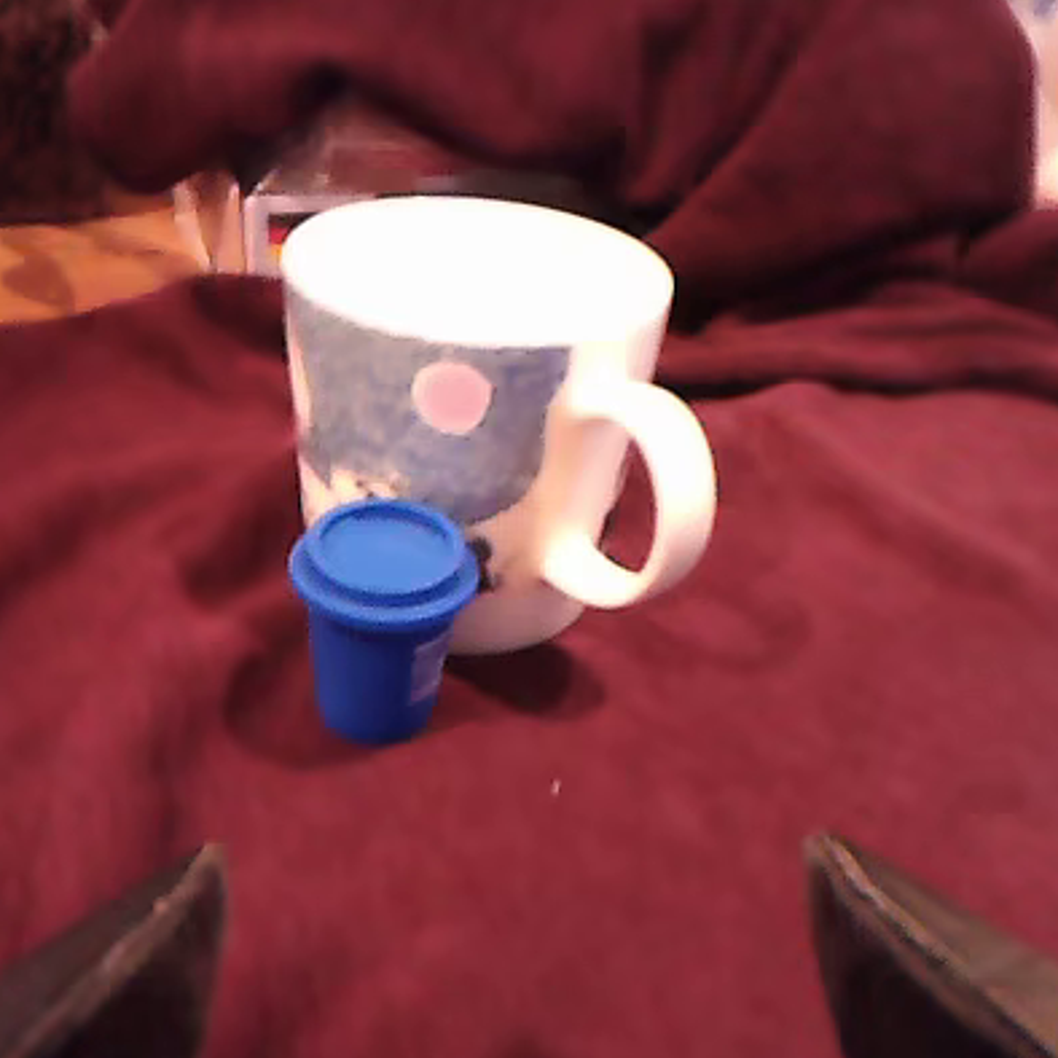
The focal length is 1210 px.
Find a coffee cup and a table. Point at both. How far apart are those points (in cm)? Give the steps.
Coffee cup: pixel (457, 388), depth ≈ 23.1 cm
Table: pixel (938, 761), depth ≈ 25.6 cm
Gap across the image ≈ 12.5 cm
Depth gap = 25.6 - 23.1 = 2.5 cm
Distance = √(gap across the image² + depth gap²) = √(12.5² + 2.5²) = 12.7 cm
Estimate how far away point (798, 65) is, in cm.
39.1
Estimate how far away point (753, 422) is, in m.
0.366
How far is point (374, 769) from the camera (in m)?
0.240
